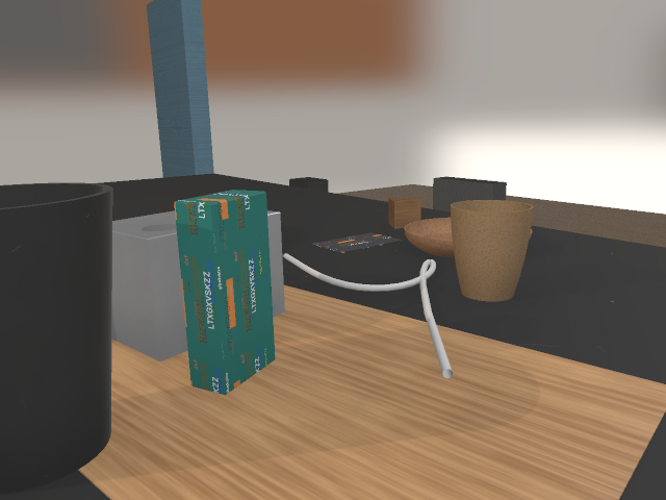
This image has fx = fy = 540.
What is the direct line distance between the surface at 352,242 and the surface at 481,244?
Approx. 230 mm

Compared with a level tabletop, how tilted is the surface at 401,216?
Approx. 90 degrees

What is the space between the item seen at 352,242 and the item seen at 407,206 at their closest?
Approx. 40 mm

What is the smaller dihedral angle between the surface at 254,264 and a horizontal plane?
Approx. 90 degrees

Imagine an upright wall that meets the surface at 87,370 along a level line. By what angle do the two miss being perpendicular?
Approx. 83 degrees

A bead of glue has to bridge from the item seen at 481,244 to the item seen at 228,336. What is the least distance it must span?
Approx. 161 mm

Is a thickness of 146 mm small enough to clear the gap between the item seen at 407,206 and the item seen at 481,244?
Yes

